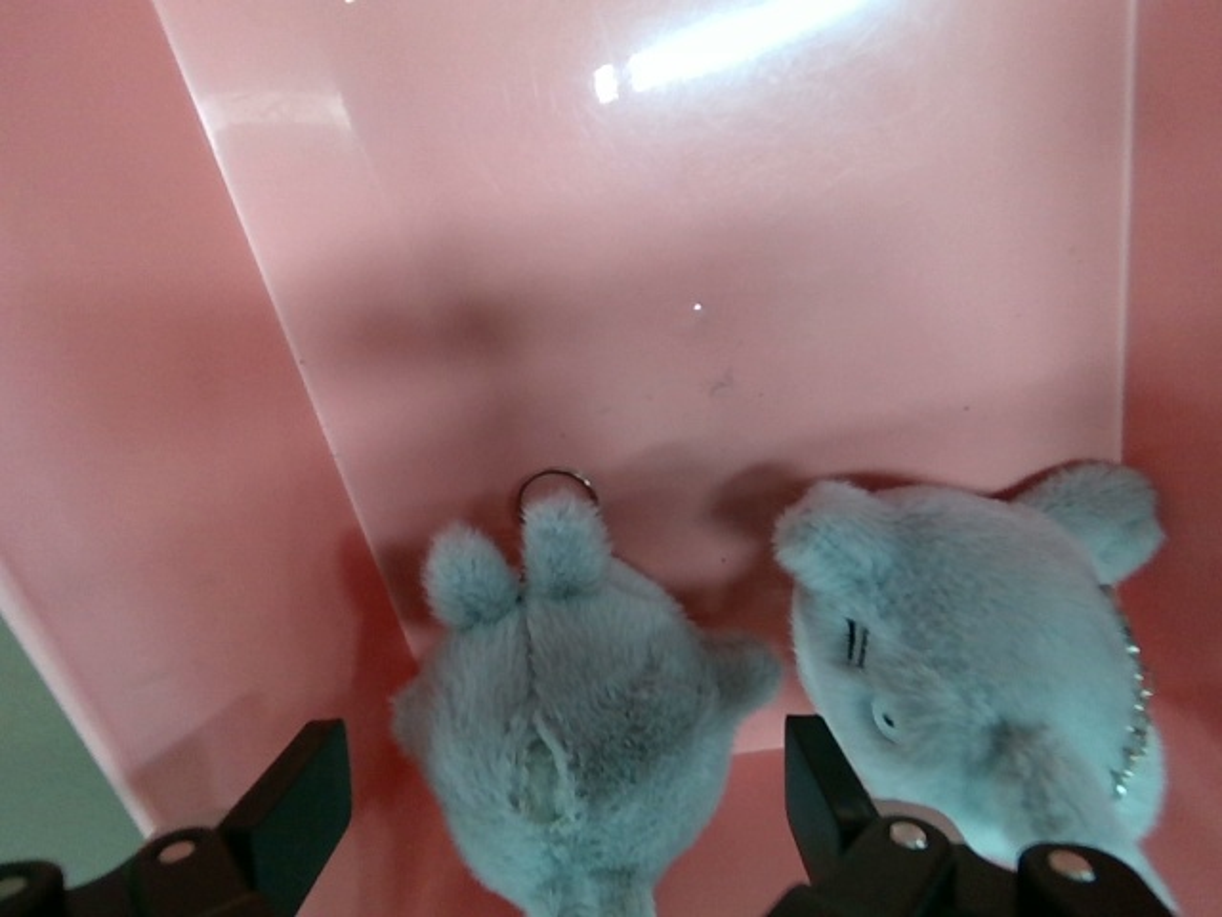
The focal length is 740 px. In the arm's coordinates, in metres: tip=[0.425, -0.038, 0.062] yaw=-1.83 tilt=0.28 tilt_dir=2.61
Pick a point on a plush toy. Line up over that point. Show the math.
Plush toy: pixel (569, 717)
Spot straight below the gripper: (569, 713)
Error right in the picture ≈ 0.000 m
Error up in the picture ≈ -0.001 m
Picture right, in the arm's axes = (cos(yaw), sin(yaw)) = (cos(-1.83), sin(-1.83)) = (-0.256, -0.967)
Picture up, in the arm's axes = (-sin(yaw), cos(yaw)) = (0.967, -0.256)
Move = error right × picture right + error up × picture up = 0.000 × (-0.256, -0.967) + (-0.001) × (0.967, -0.256) = (-0.001, 0.000) m
Goal = tip + move = (0.425, -0.038) + (-0.001, 0.000) = (0.424, -0.038) m
Length of the move = √((-0.001)² + 0.000²) = 0.001 m
Lined up already (within 0.02 m)? 0.001 < 0.02, so yes
